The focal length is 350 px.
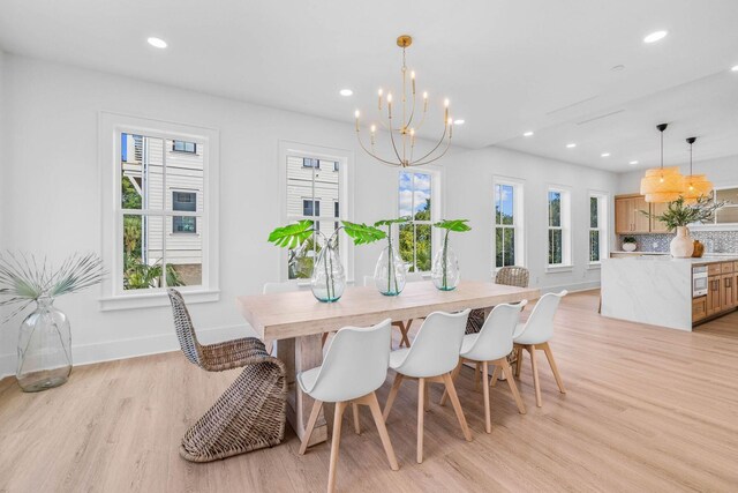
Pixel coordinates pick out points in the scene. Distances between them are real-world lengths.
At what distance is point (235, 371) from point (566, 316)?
4717 mm

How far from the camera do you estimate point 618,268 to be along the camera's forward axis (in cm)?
512

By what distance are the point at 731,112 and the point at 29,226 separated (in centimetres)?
817

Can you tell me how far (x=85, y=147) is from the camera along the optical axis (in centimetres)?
328

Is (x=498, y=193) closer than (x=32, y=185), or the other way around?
(x=32, y=185)

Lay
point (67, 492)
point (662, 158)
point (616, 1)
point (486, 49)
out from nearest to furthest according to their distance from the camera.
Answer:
point (67, 492) → point (616, 1) → point (486, 49) → point (662, 158)

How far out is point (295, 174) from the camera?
461 cm

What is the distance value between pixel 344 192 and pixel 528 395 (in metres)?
3.26

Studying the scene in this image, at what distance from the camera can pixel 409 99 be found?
402 centimetres

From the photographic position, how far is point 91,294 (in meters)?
3.32

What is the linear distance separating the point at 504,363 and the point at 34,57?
463cm

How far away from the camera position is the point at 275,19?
2.54 m

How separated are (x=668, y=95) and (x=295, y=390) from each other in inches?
205

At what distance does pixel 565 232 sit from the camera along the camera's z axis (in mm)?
7695

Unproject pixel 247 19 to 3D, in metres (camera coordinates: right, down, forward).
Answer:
(-0.89, -1.67, 2.54)

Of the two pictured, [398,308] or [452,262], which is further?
[452,262]

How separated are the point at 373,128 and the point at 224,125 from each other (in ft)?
6.77

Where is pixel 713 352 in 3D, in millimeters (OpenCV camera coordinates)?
(3608, 1112, 3621)

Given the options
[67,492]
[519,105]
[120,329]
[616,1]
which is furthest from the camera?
[519,105]

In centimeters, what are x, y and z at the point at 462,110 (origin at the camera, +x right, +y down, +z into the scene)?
(117, -169, 429)

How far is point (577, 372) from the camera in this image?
3.07 metres

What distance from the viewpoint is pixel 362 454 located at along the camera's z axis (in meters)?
1.92
